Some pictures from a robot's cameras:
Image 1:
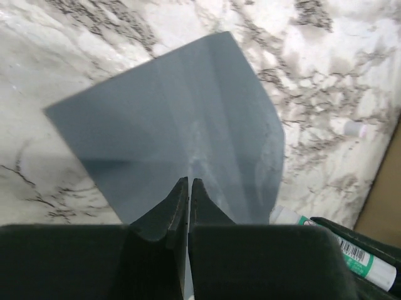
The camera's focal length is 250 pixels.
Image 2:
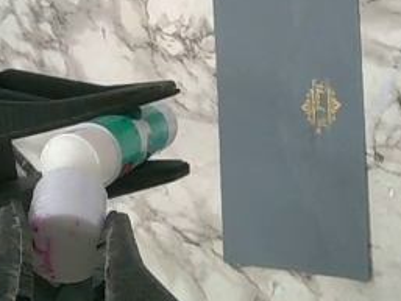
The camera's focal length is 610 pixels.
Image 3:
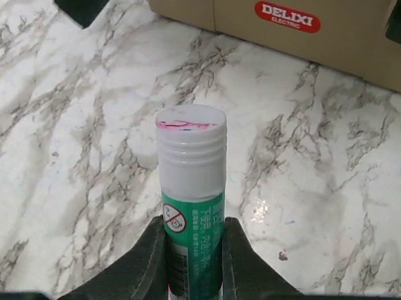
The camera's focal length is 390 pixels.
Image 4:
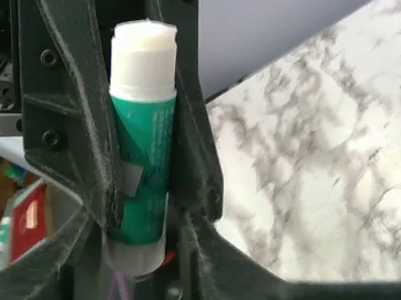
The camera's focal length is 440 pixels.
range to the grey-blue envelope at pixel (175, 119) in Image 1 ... 174 millimeters
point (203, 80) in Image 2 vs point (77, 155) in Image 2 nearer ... point (77, 155) in Image 2
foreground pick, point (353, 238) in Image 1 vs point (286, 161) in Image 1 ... point (353, 238) in Image 1
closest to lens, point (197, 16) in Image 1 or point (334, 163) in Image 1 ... point (197, 16) in Image 1
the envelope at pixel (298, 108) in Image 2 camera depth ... 426 millimeters
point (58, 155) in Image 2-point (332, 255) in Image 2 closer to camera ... point (58, 155) in Image 2
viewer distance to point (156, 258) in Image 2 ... 516 millimeters
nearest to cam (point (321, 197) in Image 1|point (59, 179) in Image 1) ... point (59, 179) in Image 1
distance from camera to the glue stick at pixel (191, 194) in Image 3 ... 110 millimeters
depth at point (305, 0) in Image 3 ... 417 millimeters
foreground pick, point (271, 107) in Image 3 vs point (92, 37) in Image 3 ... point (271, 107) in Image 3
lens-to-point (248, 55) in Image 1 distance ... 198 millimeters
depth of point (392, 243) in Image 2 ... 391 millimeters
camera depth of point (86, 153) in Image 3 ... 450 millimeters
